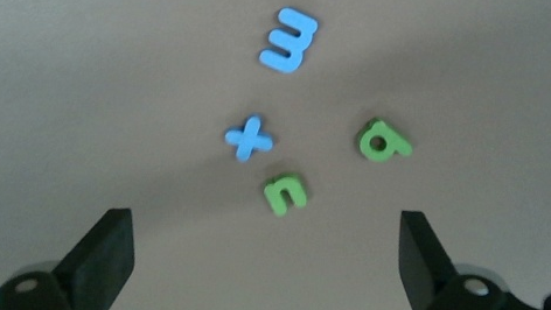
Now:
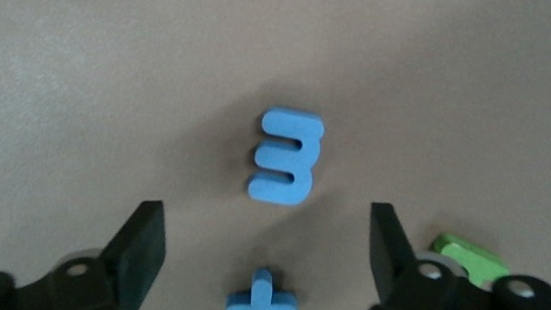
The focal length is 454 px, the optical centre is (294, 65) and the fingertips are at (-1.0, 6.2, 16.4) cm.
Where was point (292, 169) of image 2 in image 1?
[290, 48]
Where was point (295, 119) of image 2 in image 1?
[301, 17]
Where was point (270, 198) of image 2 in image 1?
[272, 64]
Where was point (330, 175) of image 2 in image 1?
[314, 60]
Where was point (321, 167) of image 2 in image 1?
[311, 51]
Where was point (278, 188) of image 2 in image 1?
[279, 59]
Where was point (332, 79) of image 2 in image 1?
out of view
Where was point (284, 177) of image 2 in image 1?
[284, 53]
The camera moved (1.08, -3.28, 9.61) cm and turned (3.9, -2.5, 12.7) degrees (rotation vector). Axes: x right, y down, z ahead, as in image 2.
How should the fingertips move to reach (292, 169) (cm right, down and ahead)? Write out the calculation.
Match in image 1: (290, 48)
Lens distortion: small
Without the rotation = (290, 48) rotated by (-3.9, 2.5, -12.7) degrees = (309, 78)
Shift in y = 78 − 169 = -91 px
Pixels from centre = 78 − 65 = 13 px
Depth = (focal length × move down − pixels from centre × move ahead) ÷ shift = (454 × (-3.28) − 13 × 9.61) ÷ (-91) = (-1489.12 − 124.93) ÷ (-91) = -1614.05 ÷ (-91) = 17.7 cm
Right of the camera = (x − centre x) × depth ÷ focal length = (292 − 294) × 17.7 ÷ 454 = -0.1 cm
Down from the camera = (y − centre y) × depth ÷ focal length = (169 − 65) × 17.7 ÷ 454 = 4.1 cm
Offset = (right, down, depth) − fingertips = (-0.1, 4.1, 17.7) − (-1.0, 6.2, 16.4) = (0.9, -2.1, 1.3) cm
Between the fingers? no
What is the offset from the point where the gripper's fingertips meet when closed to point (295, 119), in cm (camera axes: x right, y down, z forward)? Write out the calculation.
Match in image 1: (301, 17)
Lens distortion: small
Without the rotation = (301, 17) rotated by (-3.9, 2.5, -12.7) degrees = (313, 45)
Shift in y = 45 − 119 = -74 px
Pixels from centre = 45 − 65 = -20 px
Depth = (focal length × move down − pixels from centre × move ahead) ÷ shift = (454 × (-3.28) − (-20) × 9.61) ÷ (-74) = (-1489.12 − (-192.2)) ÷ (-74) = -1296.92 ÷ (-74) = 17.5 cm
Right of the camera = (x − centre x) × depth ÷ focal length = (295 − 294) × 17.5 ÷ 454 = 0.0 cm
Down from the camera = (y − centre y) × depth ÷ focal length = (119 − 65) × 17.5 ÷ 454 = 2.1 cm
Offset = (right, down, depth) − fingertips = (0.0, 2.1, 17.5) − (-1.0, 6.2, 16.4) = (1.0, -4.1, 1.1) cm
Between the fingers? no
